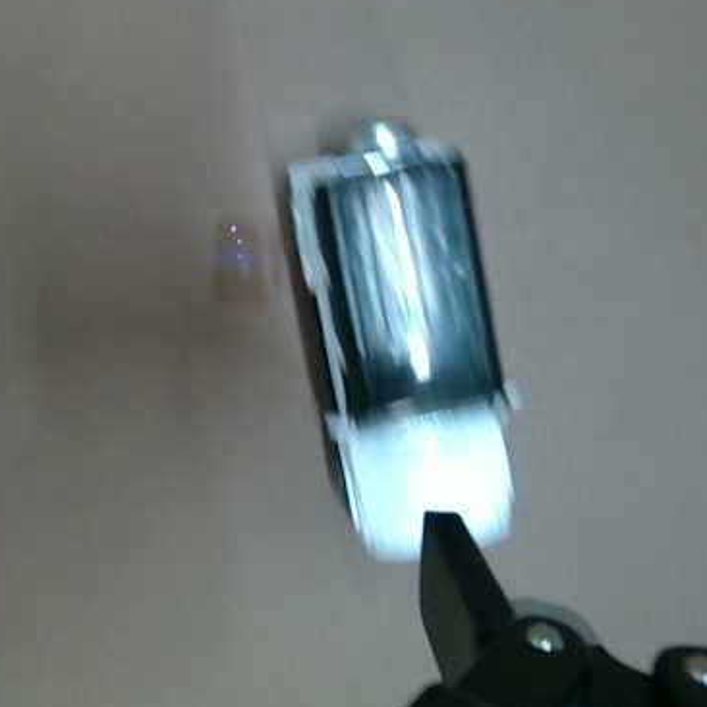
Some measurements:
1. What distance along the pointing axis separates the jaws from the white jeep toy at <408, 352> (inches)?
About 2.2 inches
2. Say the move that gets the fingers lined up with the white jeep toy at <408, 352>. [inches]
Right 2.2 inches, then up 1.0 inches
